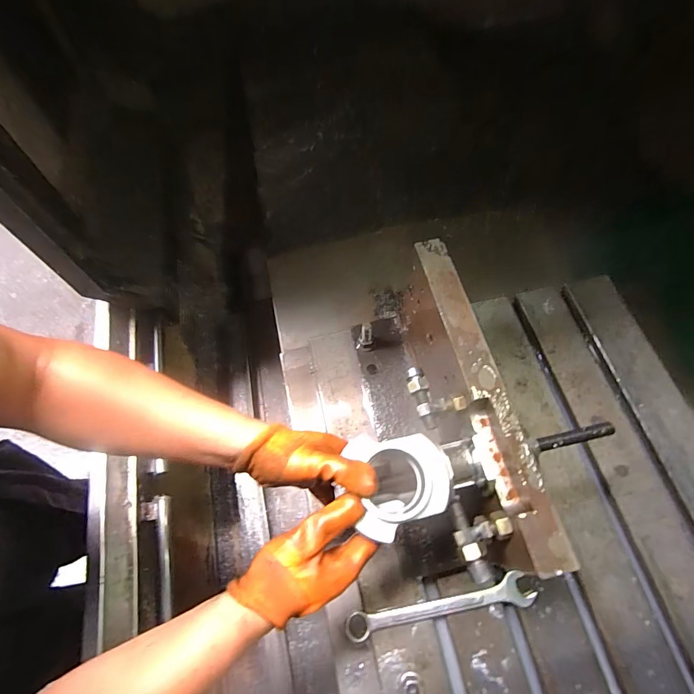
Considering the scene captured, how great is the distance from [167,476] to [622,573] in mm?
1037

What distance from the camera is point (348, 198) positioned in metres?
1.244

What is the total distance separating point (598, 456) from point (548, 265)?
0.914 meters

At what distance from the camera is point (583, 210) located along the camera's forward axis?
1.246m

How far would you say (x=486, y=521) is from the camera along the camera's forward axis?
0.407m

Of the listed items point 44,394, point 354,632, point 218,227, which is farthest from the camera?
point 218,227

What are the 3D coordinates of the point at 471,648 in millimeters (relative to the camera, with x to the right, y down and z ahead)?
(171, 414, 537)

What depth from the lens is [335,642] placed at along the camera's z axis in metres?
0.610

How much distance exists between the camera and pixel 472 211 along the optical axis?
131.0 cm

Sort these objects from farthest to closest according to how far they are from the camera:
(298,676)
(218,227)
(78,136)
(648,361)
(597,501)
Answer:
1. (218,227)
2. (78,136)
3. (298,676)
4. (648,361)
5. (597,501)

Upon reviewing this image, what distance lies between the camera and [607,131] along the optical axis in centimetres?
107.2

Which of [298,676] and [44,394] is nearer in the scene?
[44,394]

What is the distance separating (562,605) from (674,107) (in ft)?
3.983

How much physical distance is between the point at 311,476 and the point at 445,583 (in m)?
0.340

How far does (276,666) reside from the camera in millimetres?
955

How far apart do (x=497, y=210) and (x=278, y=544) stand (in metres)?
1.267

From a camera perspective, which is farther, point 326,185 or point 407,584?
point 326,185

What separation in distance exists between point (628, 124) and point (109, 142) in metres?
1.444

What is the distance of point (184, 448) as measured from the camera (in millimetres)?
399

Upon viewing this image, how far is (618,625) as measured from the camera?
0.540 m

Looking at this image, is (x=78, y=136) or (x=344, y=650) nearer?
(x=344, y=650)

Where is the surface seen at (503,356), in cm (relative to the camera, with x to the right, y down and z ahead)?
(28.0, 1.6, 70.0)

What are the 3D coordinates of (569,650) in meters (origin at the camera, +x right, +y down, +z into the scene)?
(0.302, 0.413, 0.532)
